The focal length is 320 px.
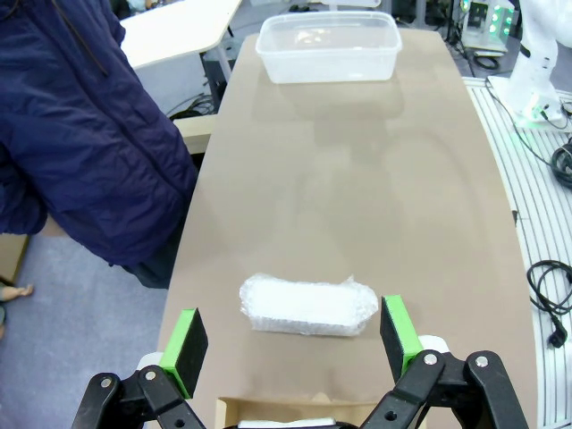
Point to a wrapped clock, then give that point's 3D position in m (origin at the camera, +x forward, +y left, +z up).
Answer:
(306, 305), at (0.393, -0.022, -0.106)

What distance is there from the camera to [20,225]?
16.74 inches

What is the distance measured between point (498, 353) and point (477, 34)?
2.855 metres

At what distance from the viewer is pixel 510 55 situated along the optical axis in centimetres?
207.6

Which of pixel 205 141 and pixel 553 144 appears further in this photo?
pixel 205 141

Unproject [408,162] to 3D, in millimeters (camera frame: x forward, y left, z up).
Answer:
(574, -225, 108)

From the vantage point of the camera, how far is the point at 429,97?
655 mm

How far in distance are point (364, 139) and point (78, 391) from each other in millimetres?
1811

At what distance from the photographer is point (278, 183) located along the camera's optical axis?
59.1cm

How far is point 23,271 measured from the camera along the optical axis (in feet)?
5.785

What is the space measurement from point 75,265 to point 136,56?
138.2cm

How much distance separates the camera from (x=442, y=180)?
545 mm

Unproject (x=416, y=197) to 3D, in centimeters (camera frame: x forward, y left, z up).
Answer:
(53.5, -22.2, 4.0)

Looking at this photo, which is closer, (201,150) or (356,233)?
(356,233)

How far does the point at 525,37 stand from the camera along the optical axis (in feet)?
1.959

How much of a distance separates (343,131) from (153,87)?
94.33 inches

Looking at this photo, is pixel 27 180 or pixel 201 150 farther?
pixel 201 150

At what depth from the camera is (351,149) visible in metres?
0.607
